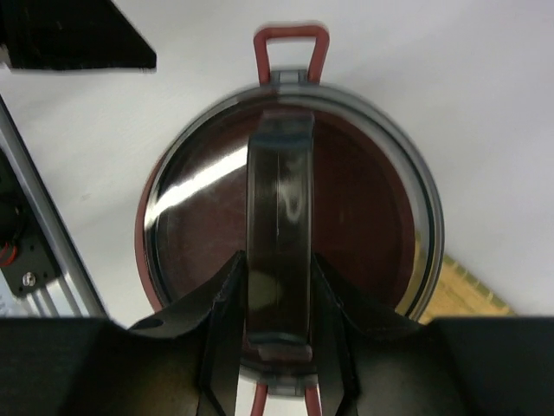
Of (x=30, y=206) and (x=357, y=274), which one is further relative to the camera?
(x=30, y=206)

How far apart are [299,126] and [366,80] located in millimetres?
310

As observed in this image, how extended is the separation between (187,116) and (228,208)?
0.295 m

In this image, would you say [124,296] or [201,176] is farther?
[124,296]

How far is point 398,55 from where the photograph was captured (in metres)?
0.392

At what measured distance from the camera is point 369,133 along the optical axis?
157mm

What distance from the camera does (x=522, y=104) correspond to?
0.377m

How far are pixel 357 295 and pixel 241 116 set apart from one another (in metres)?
0.106

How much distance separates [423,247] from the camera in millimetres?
165

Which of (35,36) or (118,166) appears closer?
(35,36)

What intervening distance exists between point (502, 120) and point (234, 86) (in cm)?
31.4

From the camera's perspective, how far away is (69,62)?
19.3 cm

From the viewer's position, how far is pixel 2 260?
0.439 meters

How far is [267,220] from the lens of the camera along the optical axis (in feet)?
0.392

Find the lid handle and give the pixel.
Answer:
(277, 182)

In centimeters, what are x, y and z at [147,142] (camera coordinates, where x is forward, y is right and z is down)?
(42.6, -16.8, -8.7)

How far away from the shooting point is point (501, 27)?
0.379 meters

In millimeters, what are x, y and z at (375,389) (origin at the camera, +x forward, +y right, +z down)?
(54, 15, 29)
